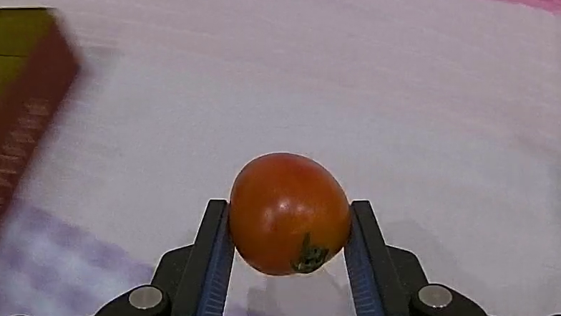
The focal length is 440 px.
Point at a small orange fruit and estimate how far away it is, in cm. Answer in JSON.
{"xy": [288, 206], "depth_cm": 10.2}
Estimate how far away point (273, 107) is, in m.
0.238
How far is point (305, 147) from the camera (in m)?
0.219
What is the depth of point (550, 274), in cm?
15.7
